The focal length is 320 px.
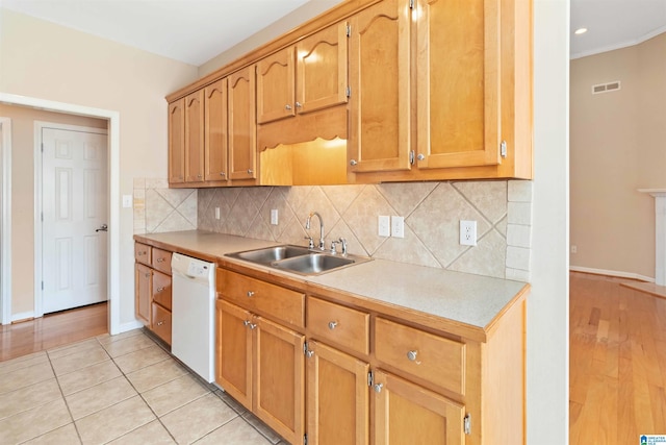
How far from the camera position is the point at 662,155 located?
14.0ft

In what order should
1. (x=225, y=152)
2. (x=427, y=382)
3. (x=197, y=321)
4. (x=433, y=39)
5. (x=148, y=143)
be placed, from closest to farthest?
(x=427, y=382), (x=433, y=39), (x=197, y=321), (x=225, y=152), (x=148, y=143)

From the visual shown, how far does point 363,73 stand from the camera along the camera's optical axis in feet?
5.23

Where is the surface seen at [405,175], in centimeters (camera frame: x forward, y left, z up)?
(149, -33, 22)

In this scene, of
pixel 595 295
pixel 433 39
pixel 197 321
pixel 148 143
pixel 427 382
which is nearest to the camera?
pixel 427 382

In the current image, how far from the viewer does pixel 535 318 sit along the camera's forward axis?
1429mm

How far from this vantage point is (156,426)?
1816mm

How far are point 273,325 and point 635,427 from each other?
2057mm

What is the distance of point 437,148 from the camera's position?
1.35 metres

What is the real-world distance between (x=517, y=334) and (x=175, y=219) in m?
3.22

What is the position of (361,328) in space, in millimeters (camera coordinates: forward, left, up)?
(1248, -111, -410)

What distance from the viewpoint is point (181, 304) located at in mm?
2273

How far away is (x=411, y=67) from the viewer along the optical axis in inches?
56.2

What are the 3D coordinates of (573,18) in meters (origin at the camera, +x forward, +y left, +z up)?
(3.79, -2.83, 2.39)

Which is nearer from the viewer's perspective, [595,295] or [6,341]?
[6,341]

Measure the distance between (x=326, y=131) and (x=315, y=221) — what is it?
74cm

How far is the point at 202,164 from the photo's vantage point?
2824mm

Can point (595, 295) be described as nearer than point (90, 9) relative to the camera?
No

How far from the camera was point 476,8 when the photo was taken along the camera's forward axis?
1.25m

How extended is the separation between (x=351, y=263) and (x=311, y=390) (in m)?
0.72

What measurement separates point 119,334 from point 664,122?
6.85 m

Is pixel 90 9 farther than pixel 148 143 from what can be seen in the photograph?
No

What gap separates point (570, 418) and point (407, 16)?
7.66 feet
